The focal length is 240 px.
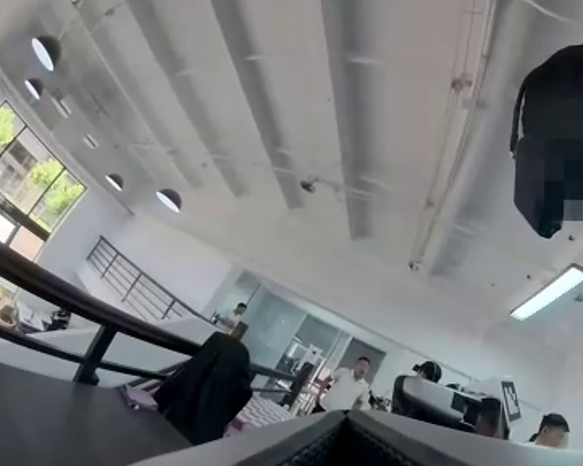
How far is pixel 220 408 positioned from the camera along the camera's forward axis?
873mm

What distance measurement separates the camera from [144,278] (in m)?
4.665

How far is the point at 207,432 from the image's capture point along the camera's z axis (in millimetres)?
792

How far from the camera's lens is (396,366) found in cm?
350.5

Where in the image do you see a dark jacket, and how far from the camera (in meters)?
(205, 382), 0.900 meters

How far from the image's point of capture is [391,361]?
11.864 ft

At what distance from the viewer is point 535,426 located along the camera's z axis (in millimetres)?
1968

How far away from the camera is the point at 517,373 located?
2.574m
